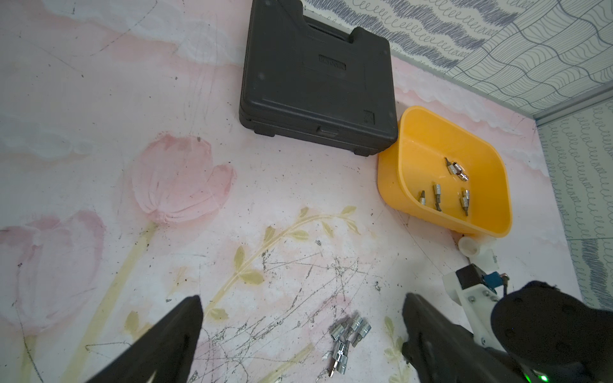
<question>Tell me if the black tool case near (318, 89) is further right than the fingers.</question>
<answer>yes</answer>
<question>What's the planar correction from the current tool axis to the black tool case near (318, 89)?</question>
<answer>right by 0.8in / up by 2.6in</answer>
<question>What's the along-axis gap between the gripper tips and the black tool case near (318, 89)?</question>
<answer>9.7in</answer>
